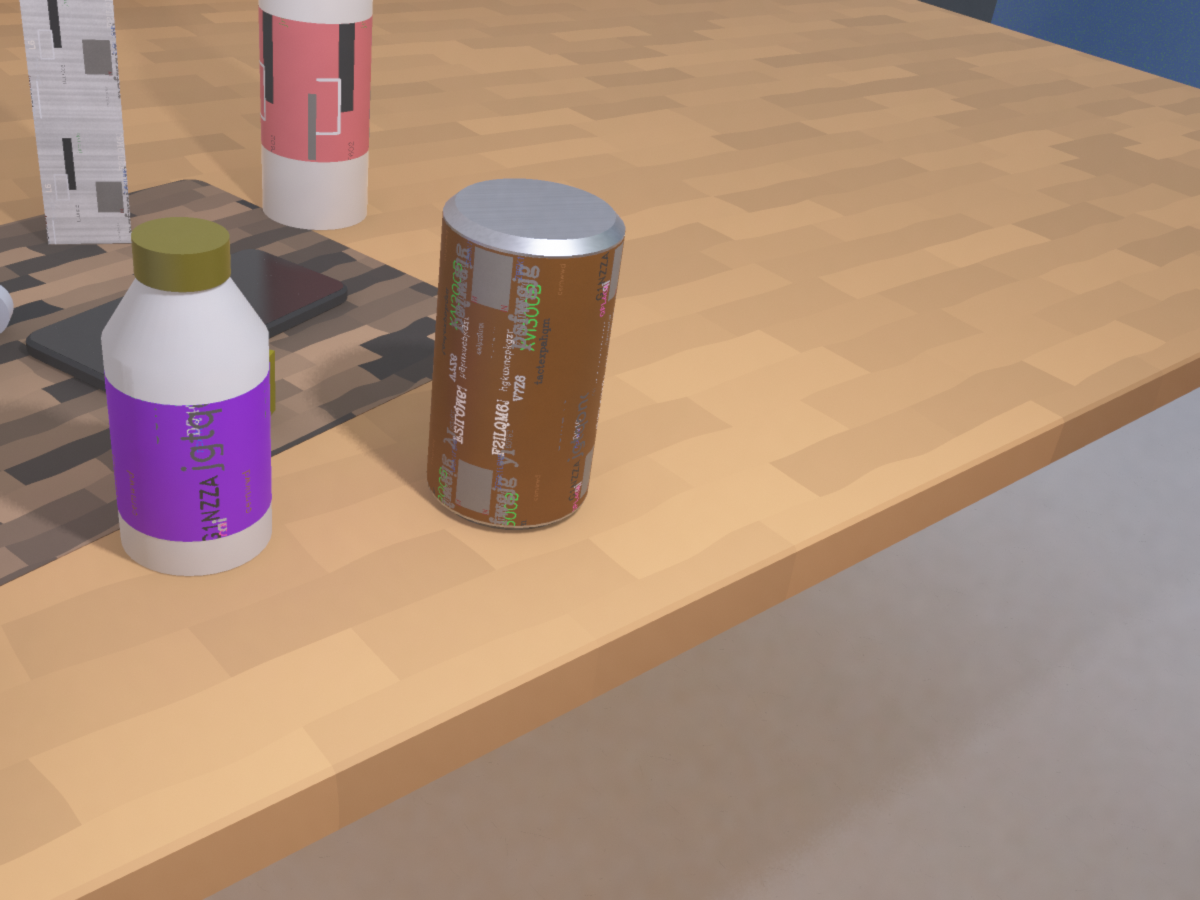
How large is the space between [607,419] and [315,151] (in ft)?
0.811

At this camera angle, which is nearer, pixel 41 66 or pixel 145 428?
pixel 145 428

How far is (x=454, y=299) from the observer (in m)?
0.438

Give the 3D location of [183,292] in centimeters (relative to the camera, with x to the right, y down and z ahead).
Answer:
(-13.2, -5.0, 39.1)

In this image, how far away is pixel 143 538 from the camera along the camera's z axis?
42.9 cm

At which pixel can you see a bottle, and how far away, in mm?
(188,405), 398 mm

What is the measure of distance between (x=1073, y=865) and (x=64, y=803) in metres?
1.319

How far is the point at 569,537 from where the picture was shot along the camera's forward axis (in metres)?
0.483

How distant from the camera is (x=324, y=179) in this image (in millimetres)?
688

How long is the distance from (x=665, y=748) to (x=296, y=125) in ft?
3.284

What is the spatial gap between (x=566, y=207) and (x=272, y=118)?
29.8 centimetres

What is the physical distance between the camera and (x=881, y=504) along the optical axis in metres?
0.533

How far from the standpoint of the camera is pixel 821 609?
1749 mm

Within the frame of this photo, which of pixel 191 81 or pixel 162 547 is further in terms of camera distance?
pixel 191 81

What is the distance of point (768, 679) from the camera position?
1.609m

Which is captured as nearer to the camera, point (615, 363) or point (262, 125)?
point (615, 363)

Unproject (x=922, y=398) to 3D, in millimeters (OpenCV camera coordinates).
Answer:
(162, -26, 621)

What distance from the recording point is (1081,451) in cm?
224.0
